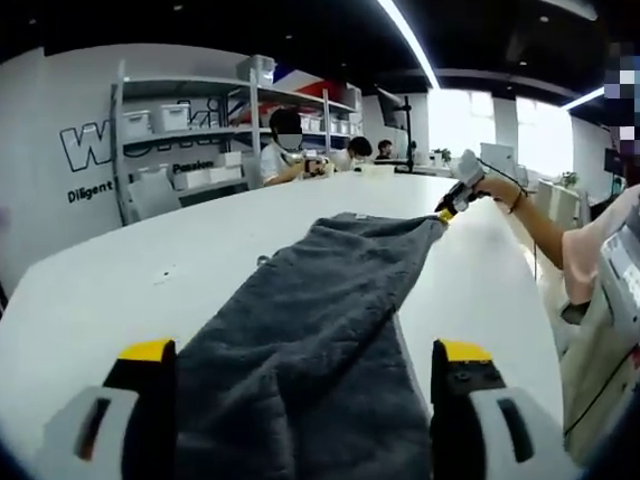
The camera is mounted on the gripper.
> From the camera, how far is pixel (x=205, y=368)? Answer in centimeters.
Estimated at 16.5 cm.
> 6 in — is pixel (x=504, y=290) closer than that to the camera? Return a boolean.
False
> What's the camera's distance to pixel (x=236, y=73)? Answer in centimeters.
Looks like 246.7 cm.
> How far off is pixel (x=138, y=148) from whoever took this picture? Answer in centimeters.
About 165.2 cm.
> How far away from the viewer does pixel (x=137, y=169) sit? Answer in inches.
Pixel (x=137, y=169) sits about 68.8 in away.
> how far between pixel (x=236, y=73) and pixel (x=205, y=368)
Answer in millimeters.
Close to 3463 mm.
